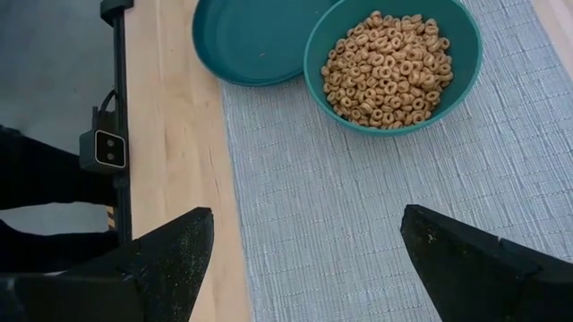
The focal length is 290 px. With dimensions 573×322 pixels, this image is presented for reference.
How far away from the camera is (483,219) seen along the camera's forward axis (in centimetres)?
27.3

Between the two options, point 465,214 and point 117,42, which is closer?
point 465,214

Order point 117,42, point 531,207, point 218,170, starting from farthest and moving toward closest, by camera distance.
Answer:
1. point 117,42
2. point 218,170
3. point 531,207

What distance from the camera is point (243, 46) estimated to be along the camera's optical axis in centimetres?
38.0

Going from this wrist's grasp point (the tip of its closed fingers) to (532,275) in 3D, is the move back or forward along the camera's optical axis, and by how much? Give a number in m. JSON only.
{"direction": "back", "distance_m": 0.051}

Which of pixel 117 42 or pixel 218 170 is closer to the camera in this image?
pixel 218 170

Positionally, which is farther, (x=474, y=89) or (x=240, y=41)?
(x=240, y=41)

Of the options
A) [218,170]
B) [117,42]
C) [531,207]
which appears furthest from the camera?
[117,42]

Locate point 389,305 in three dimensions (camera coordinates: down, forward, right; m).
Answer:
(0.134, 0.275, 0.100)

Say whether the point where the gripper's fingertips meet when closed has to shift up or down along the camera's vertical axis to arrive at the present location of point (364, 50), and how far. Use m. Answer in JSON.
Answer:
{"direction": "up", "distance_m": 0.128}

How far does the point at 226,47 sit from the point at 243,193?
7.68 inches

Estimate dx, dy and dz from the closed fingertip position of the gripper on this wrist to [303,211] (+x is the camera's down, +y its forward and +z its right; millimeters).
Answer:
(33, 208, 11)

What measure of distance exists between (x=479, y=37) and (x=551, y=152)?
13.3 centimetres

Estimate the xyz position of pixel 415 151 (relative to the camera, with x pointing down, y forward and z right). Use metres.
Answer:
(-0.013, 0.302, 0.137)

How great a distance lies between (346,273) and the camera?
29.1 cm

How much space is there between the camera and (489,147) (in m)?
0.29

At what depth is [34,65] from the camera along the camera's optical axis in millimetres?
1682

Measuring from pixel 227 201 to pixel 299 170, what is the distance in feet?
0.30

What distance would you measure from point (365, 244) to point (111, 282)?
273mm

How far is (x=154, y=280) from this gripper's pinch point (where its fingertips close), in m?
0.06

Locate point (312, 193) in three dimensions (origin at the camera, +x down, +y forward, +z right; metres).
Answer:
(0.033, 0.319, 0.032)

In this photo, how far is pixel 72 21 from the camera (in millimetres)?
1689

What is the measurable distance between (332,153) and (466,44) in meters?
0.16

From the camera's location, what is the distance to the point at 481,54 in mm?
236

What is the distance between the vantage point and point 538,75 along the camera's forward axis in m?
0.29

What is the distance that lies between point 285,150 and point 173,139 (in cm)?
15.2

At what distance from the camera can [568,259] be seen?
25.1 centimetres
